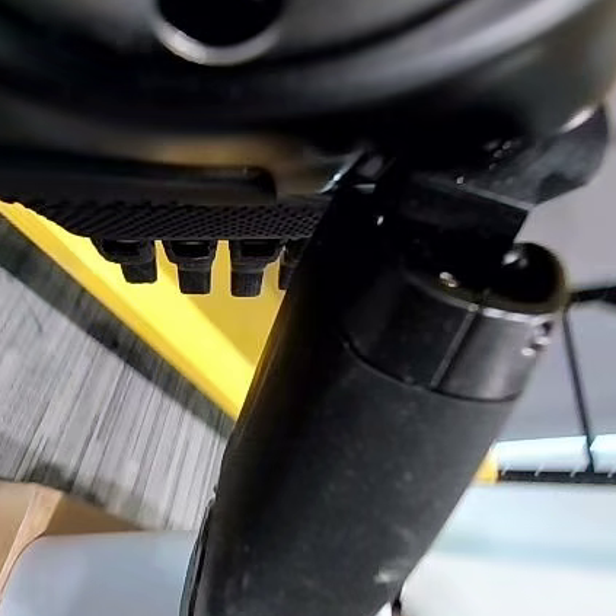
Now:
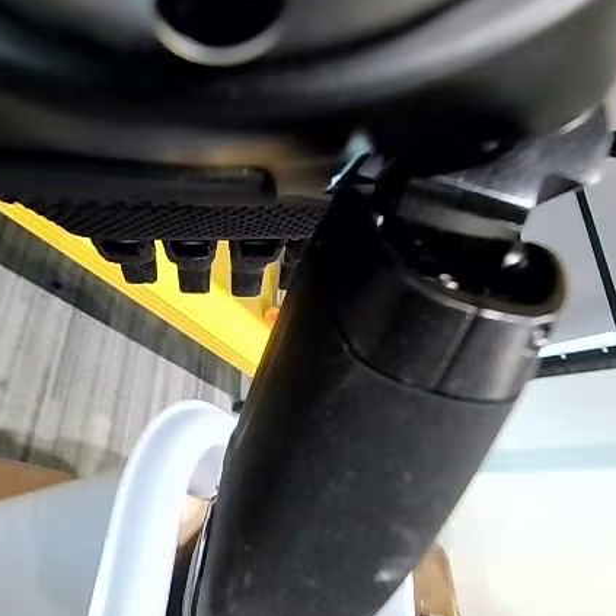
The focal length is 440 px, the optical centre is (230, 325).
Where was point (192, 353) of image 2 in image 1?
[213, 413]
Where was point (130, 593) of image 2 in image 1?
hidden
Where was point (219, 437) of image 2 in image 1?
hidden
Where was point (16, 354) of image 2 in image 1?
[75, 401]
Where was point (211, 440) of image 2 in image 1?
hidden
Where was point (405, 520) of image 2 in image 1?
on the gripper
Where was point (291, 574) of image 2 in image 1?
on the gripper
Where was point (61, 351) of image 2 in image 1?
[109, 401]
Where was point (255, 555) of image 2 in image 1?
on the gripper
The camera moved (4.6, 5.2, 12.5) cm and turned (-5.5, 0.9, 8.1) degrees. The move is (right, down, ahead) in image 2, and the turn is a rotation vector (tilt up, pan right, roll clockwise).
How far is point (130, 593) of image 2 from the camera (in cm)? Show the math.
In image 1: hidden, so can't triangulate
Estimated depth ~ 18.7 cm
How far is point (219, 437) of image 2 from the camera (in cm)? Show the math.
In image 1: hidden, so can't triangulate
Estimated depth ~ 23.3 cm
